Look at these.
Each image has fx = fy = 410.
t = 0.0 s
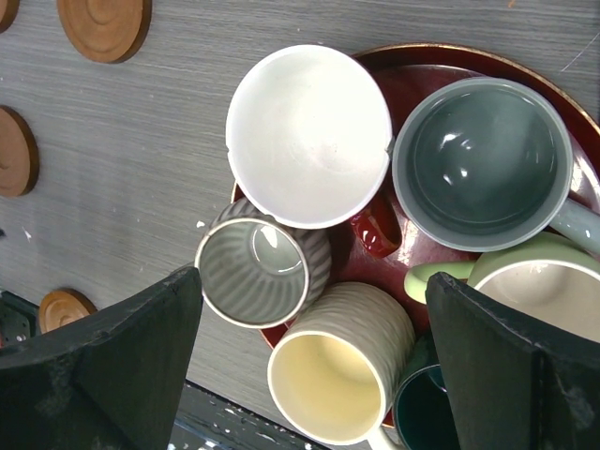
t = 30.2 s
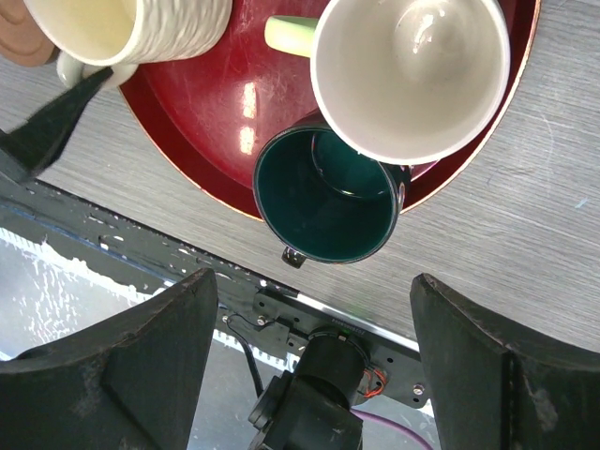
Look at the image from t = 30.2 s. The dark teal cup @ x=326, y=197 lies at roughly 306 millimeters from the camera.
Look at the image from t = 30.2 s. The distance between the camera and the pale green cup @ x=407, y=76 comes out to 255 millimeters.
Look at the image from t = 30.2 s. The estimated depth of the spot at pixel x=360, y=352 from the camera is 390 millimeters.
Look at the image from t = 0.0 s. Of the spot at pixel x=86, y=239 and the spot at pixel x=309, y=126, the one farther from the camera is the spot at pixel x=86, y=239.
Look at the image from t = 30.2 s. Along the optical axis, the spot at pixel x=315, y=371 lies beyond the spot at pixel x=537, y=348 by 282 millimeters.
